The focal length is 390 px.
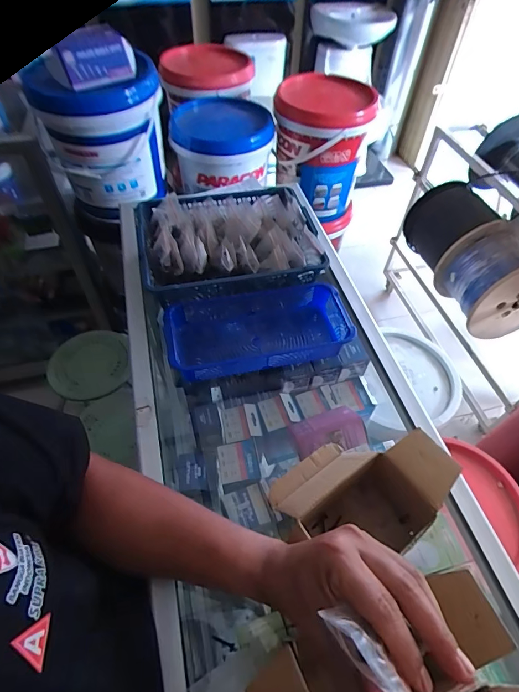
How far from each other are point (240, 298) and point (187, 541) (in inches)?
14.08

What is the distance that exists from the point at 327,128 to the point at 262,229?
2.125ft

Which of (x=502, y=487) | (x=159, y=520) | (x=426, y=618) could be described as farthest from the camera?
(x=502, y=487)

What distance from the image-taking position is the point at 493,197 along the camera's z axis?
6.228 feet

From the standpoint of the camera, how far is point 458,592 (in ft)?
1.093

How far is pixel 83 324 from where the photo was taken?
1.646 meters

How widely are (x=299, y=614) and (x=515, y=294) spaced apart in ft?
4.294

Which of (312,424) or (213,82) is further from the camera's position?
(213,82)

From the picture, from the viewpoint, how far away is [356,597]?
262 millimetres

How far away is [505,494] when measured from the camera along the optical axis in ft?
2.751

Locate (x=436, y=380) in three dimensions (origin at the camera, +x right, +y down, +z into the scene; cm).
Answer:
(45.1, 8.8, 100.2)

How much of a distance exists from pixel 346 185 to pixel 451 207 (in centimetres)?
52.4

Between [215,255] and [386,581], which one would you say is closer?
[386,581]

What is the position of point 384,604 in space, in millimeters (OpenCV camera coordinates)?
(81, 168, 256)

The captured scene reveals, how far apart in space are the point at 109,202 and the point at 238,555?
0.984 m

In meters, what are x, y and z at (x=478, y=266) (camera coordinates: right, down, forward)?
(0.727, -0.265, 1.304)

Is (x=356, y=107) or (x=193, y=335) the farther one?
(x=356, y=107)

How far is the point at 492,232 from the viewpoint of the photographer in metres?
1.321

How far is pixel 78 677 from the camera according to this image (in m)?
0.260

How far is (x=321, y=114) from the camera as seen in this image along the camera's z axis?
1098 mm

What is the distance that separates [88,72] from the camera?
957 mm

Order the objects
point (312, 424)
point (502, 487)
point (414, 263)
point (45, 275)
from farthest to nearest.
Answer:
1. point (414, 263)
2. point (45, 275)
3. point (502, 487)
4. point (312, 424)

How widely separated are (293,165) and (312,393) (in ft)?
2.586
